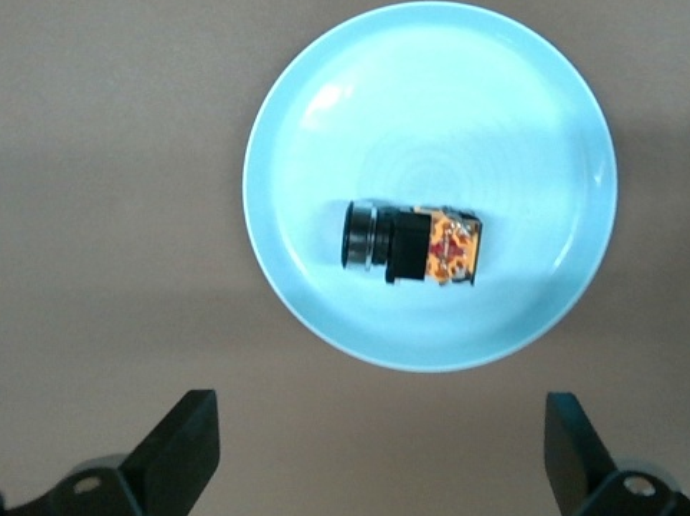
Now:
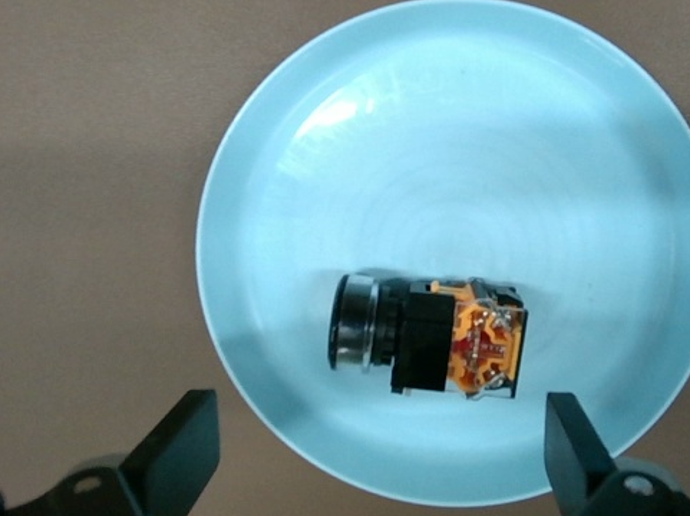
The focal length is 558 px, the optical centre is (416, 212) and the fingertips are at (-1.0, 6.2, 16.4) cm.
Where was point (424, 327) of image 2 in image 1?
[409, 235]
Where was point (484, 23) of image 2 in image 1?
[453, 20]
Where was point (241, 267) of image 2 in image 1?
[274, 199]
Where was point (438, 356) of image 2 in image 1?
[419, 255]
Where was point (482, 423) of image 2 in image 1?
[451, 304]
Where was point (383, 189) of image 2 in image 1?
[379, 140]
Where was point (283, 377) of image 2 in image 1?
[305, 277]
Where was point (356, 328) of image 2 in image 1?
[361, 237]
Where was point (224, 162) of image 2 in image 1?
[263, 119]
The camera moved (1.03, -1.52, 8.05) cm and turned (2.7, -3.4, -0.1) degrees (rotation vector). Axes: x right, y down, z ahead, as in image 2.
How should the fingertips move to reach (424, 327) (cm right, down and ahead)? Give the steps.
Same point in image 1: (409, 235)
Lens distortion: small
Without the rotation = (409, 235) rotated by (-2.7, 3.4, 0.1) degrees = (442, 261)
Disparity in y = 261 - 327 = -66 px
Pixels from centre = 261 - 212 = 49 px
Depth = (focal length × move down - pixels from centre × move ahead) / disparity = (558 × (-1.52) - 49 × 8.05) / (-66) = (-848.16 - 394.45) / (-66) = -1242.61 / (-66) = 18.8 cm
Right of the camera = (x - centre x) × depth / focal length = (424 - 416) × 18.8 / 558 = 0.3 cm
Down from the camera = (y - centre y) × depth / focal length = (327 - 212) × 18.8 / 558 = 3.9 cm
Offset = (right, down, depth) - fingertips = (0.3, 3.9, 18.8) - (-1.0, 6.2, 16.4) = (1.3, -2.3, 2.4) cm
Between the fingers? no
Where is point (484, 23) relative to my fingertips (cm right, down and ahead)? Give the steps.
Same point in image 1: (453, 20)
Lens distortion: small
Without the rotation = (453, 20) rotated by (-2.7, 3.4, 0.1) degrees = (486, 48)
Disparity in y = 48 - 23 = 25 px
Pixels from centre = 48 - 212 = -164 px
Depth = (focal length × move down - pixels from centre × move ahead) / disparity = (558 × (-1.52) - (-164) × 8.05) / 25 = (-848.16 - (-1320.2)) / 25 = 472.04 / 25 = 18.9 cm
Right of the camera = (x - centre x) × depth / focal length = (484 - 416) × 18.9 / 558 = 2.3 cm
Down from the camera = (y - centre y) × depth / focal length = (23 - 212) × 18.9 / 558 = -6.4 cm
Offset = (right, down, depth) - fingertips = (2.3, -6.4, 18.9) - (-1.0, 6.2, 16.4) = (3.3, -12.6, 2.5) cm
Between the fingers? no
